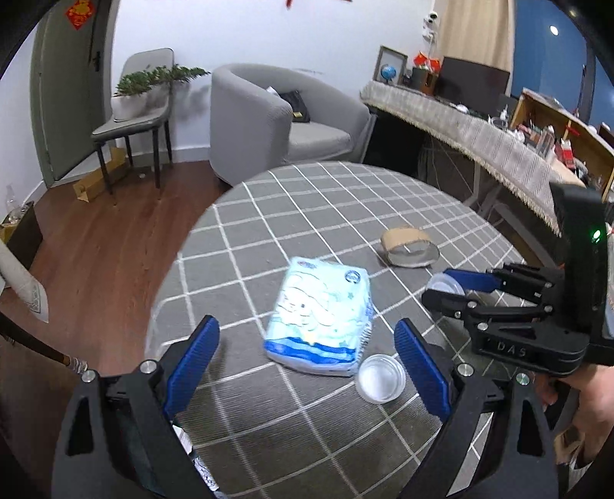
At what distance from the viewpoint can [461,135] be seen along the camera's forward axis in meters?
0.76

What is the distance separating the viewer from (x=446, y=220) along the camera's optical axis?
29.5 centimetres

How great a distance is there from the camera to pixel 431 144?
4.502 feet

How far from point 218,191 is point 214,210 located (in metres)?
1.06

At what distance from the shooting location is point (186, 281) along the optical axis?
6.03 inches

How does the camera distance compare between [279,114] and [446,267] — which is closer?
[446,267]

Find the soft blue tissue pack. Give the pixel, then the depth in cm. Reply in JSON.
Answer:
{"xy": [322, 316], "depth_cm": 13.8}

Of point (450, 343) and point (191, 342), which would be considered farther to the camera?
point (450, 343)

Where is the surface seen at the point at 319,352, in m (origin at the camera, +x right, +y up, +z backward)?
(0.008, -0.054, -0.121)

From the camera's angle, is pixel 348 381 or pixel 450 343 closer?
pixel 348 381

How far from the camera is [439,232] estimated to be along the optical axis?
0.27 metres

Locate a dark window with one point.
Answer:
(544, 42)

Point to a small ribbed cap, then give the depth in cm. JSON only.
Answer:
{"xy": [379, 377], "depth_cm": 12.2}

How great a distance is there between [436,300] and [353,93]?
5.476 ft

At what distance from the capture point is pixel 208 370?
11.4 cm

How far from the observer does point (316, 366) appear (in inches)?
4.57

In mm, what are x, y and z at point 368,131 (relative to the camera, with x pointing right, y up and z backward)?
(403, 787, -1324)

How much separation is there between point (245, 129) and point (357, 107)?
62.9cm

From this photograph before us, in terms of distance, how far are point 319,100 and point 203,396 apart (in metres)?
1.40

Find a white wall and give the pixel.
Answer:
[238, 34]

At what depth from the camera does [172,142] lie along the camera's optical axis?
4.133 feet

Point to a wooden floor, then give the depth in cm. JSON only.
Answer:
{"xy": [114, 238], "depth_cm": 80.4}
